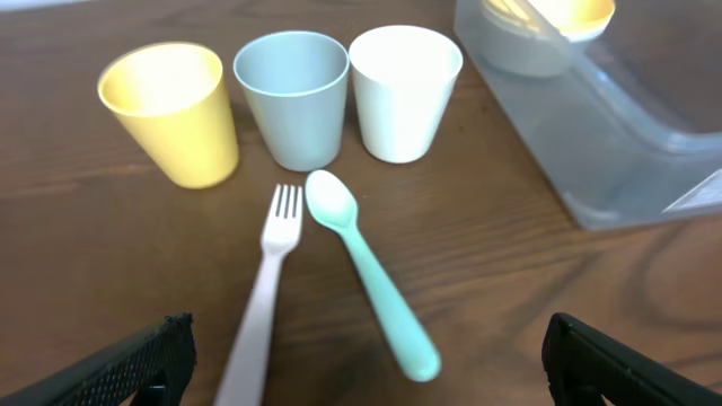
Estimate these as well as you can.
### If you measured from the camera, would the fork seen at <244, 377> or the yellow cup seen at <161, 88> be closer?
The fork

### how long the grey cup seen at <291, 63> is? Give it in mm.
100 mm

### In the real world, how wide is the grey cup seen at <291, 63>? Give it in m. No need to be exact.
0.07 m

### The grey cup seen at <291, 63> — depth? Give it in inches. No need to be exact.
11 in

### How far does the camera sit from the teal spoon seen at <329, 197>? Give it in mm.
270 mm

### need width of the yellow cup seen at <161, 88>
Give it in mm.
72 mm

